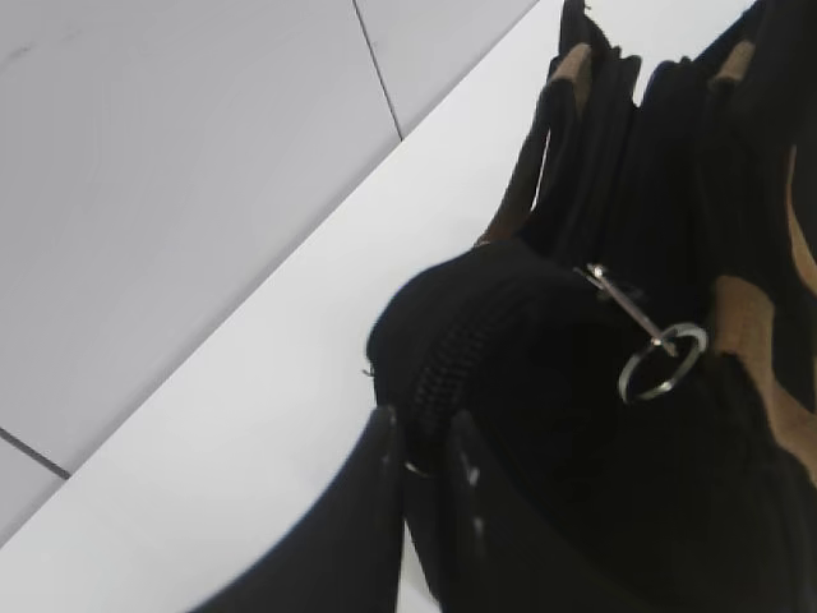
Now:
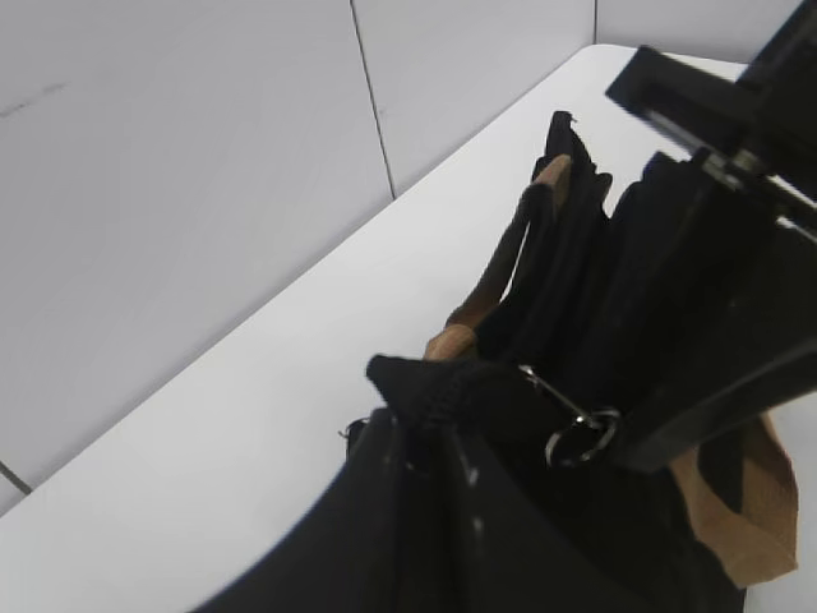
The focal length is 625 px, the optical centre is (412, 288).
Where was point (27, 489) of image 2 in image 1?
[65, 474]
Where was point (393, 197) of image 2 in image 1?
[401, 137]
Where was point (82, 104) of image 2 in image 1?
[55, 66]
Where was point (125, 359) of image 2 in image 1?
[145, 334]
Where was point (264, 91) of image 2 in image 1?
[248, 34]
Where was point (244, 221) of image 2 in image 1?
[247, 178]
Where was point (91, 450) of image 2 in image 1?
[123, 428]
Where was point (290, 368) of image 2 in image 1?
[314, 324]
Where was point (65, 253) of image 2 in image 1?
[64, 229]
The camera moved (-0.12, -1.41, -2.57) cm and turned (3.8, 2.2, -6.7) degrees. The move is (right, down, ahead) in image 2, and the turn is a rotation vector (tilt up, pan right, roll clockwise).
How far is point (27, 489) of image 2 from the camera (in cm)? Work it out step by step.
Match in image 1: (65, 474)
Lens distortion: small
Without the rotation = (65, 474) rotated by (-3.8, -2.2, 6.7) degrees = (2, 479)
Shift in x = 2 - 27 = -25 px
Pixels from centre = 2 - 412 = -410 px
Depth = (focal length * move right - pixels from centre * move ahead) / shift = (625 * (-0.12) - (-410) * (-2.57)) / (-25) = (-75 - 1053.7) / (-25) = -1128.7 / (-25) = 45.1 cm
